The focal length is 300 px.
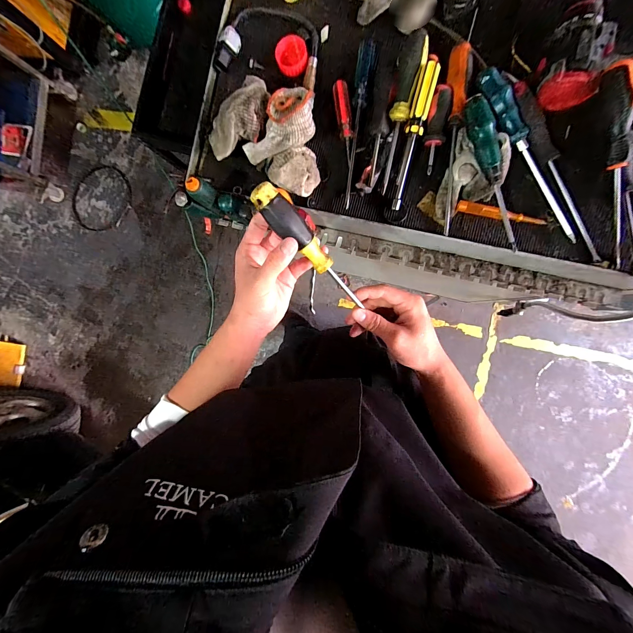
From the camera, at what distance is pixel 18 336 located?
69.29 inches

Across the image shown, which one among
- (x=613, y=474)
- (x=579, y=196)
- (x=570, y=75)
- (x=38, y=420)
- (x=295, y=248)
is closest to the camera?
(x=295, y=248)

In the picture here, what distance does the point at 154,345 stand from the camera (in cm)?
159.7

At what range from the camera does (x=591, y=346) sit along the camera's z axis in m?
1.271

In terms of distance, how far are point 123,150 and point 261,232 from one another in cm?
183.5

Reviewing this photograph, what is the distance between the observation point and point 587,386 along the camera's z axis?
4.268ft

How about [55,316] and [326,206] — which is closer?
[326,206]

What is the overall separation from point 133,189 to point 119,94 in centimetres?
58.2

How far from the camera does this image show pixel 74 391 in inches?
65.38

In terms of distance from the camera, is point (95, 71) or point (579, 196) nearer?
point (579, 196)

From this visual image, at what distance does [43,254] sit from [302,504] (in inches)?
90.40

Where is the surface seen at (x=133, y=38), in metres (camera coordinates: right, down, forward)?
(-0.898, -1.367, 1.455)

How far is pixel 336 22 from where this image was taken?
1.451ft

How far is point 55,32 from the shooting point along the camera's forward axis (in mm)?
1425

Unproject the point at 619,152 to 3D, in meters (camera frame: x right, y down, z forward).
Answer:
(0.355, -0.192, 0.348)

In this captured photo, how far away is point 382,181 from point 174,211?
4.774 ft

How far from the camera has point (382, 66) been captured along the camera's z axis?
409 mm

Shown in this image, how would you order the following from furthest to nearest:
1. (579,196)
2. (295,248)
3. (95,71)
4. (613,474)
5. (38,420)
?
(95,71), (38,420), (613,474), (579,196), (295,248)

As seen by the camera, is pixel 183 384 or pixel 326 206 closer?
pixel 183 384

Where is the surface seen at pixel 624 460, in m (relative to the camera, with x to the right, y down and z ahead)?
(1.344, 0.628, 1.292)

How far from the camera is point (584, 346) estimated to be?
4.188ft

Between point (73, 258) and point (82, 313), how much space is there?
33.5 centimetres

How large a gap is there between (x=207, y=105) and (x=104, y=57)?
6.062ft
